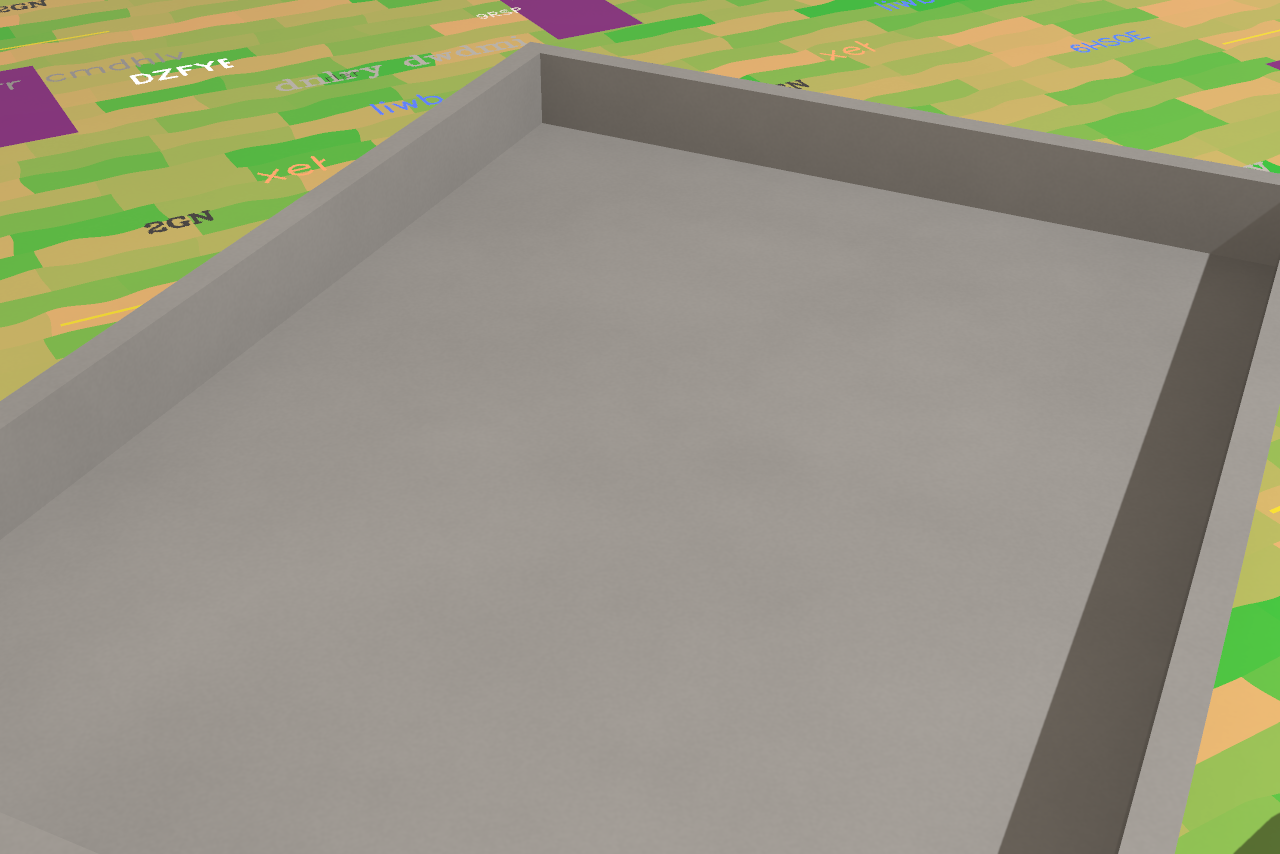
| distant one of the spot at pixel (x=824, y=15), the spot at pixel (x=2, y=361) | the spot at pixel (x=824, y=15) |
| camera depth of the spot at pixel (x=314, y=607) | 9.4 inches |
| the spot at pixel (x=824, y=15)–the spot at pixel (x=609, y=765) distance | 12.1 inches |
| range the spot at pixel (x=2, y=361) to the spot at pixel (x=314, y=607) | 4.1 inches |
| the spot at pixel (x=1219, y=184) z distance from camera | 12.9 inches |
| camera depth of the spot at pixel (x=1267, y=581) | 9.8 inches |
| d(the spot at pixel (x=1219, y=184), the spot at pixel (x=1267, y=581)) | 4.3 inches |
